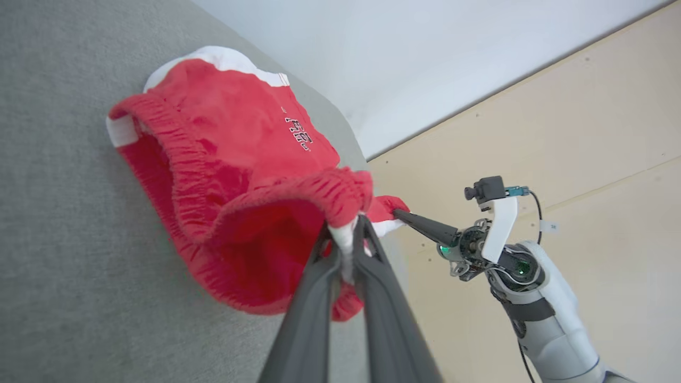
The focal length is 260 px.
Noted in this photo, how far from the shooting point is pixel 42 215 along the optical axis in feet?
0.390

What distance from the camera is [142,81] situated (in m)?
0.206

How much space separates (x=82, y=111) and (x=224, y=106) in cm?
8.3

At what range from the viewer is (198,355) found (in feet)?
0.518

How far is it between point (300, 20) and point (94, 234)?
0.551m

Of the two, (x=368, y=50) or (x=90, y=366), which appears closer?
(x=90, y=366)

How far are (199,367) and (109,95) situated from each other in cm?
18.6

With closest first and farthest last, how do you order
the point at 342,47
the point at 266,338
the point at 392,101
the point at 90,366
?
the point at 90,366
the point at 266,338
the point at 342,47
the point at 392,101

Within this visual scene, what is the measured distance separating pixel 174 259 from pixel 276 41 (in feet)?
1.772

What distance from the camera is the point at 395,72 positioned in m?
0.812

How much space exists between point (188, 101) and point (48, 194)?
0.085m

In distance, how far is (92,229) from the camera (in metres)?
0.135

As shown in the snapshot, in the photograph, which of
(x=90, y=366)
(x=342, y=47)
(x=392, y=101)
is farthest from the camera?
(x=392, y=101)

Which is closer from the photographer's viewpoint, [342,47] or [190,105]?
[190,105]

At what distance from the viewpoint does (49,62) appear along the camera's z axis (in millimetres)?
149

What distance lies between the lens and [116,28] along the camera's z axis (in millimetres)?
210

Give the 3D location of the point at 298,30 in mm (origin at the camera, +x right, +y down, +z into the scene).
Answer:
(-82, -330, 562)

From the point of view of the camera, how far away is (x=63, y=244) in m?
0.122

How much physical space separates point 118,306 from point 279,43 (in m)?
0.581

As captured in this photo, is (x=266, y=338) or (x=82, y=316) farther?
(x=266, y=338)

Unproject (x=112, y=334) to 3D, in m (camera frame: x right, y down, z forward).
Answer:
(-0.110, 0.074, 0.125)

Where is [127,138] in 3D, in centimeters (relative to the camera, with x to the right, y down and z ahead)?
(-13.1, -2.9, 16.4)

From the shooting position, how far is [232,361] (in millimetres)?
176
